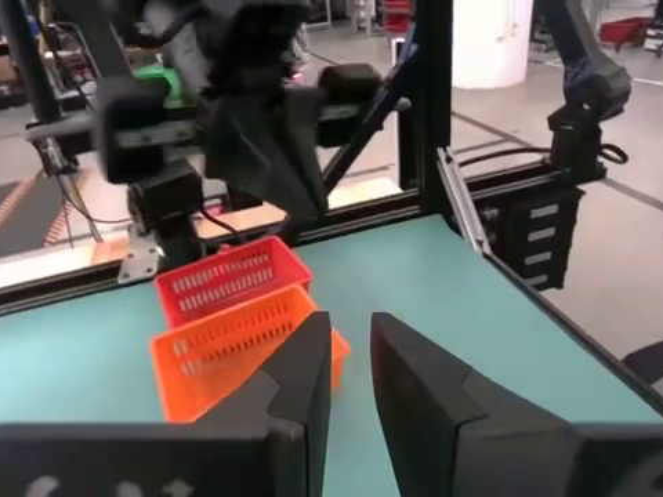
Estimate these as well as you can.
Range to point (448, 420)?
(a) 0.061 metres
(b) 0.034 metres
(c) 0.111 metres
a
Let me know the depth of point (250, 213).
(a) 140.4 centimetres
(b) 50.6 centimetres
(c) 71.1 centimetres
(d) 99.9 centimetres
c
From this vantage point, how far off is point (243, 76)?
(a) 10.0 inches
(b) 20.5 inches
a
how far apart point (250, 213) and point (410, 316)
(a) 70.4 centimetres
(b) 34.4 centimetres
b
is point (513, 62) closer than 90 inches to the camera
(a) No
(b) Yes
a
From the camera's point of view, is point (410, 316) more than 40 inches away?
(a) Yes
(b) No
b
